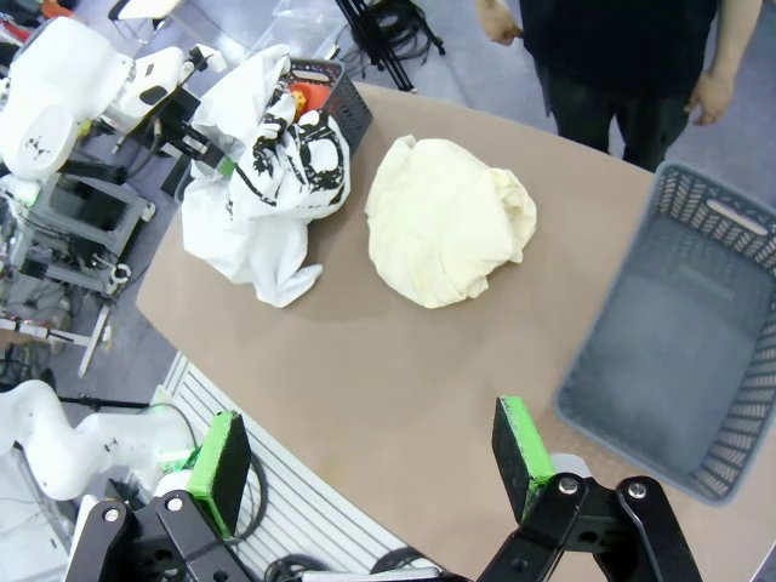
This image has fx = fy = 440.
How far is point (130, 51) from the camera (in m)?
3.16
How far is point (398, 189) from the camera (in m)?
0.58
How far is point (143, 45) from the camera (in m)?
3.05
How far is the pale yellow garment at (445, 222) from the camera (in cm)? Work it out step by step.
True size ≈ 20.5 cm
Endpoints: (408, 297), (477, 159)
Apparent size = sqrt((477 - 408)^2 + (297 - 159)^2) = 154 px
Depth = focal length * true size / apparent size = 440 * 20.5 / 154 = 58.6 cm
